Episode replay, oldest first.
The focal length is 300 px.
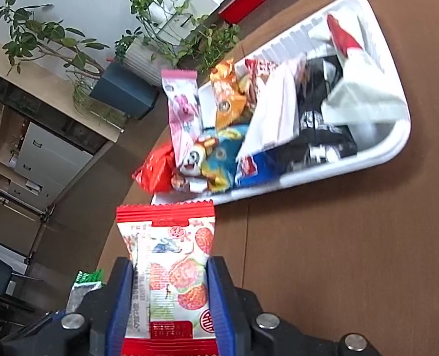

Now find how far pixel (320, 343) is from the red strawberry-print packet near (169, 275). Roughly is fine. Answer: Best guess: 6 cm.
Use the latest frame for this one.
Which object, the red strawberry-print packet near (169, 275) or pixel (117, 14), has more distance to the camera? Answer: Pixel (117, 14) lies farther out.
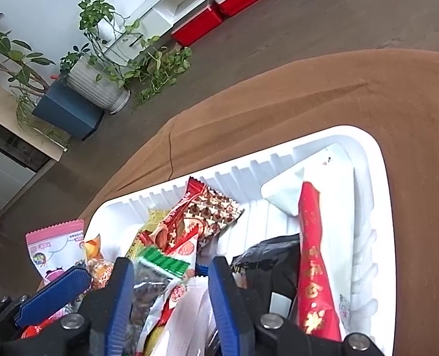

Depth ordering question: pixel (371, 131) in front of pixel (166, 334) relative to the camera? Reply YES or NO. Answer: NO.
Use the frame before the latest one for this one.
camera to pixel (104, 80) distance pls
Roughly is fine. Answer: 215 cm, roughly.
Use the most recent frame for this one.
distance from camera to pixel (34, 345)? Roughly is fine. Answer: Depth: 6 cm.
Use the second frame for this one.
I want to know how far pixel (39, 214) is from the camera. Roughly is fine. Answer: 221 cm, roughly.
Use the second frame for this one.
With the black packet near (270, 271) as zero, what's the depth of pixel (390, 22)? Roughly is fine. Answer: 67 cm behind.
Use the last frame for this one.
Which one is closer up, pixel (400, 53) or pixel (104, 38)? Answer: That's pixel (400, 53).
